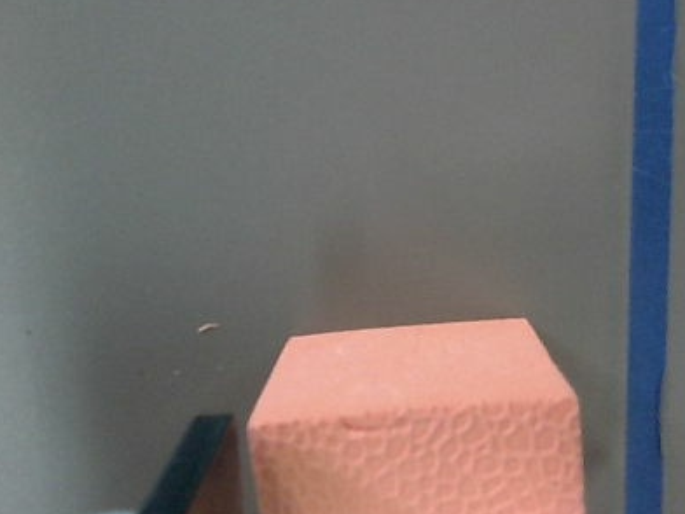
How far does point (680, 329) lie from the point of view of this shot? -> 203 mm
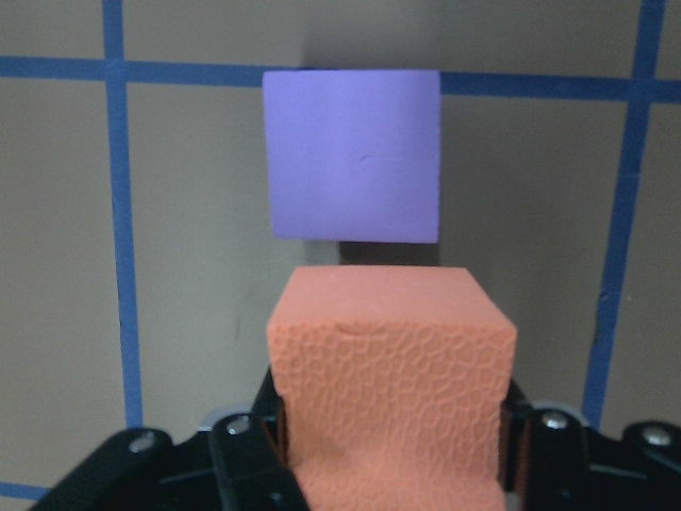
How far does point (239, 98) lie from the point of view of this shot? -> 231 mm
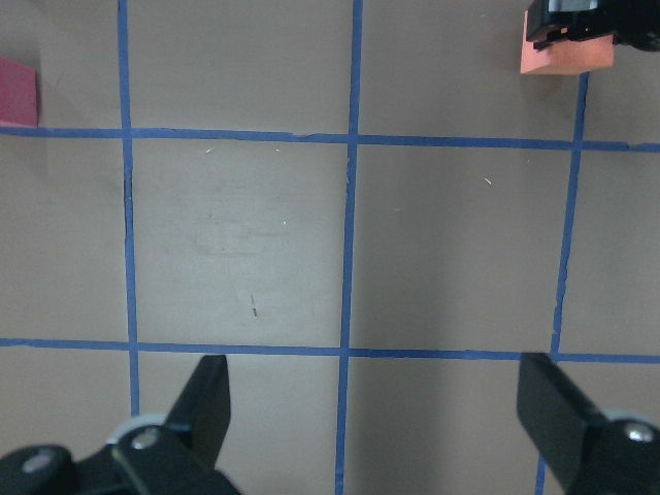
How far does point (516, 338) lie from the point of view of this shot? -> 552 mm
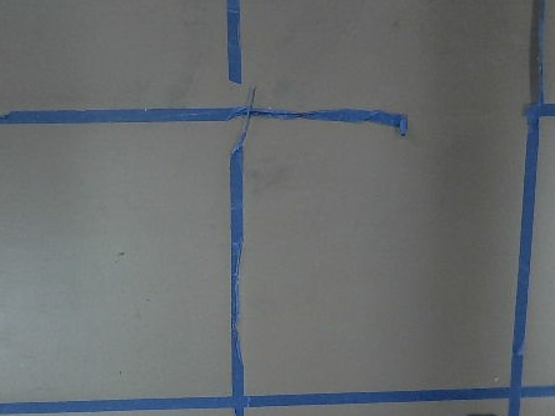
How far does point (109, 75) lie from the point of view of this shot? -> 441 mm
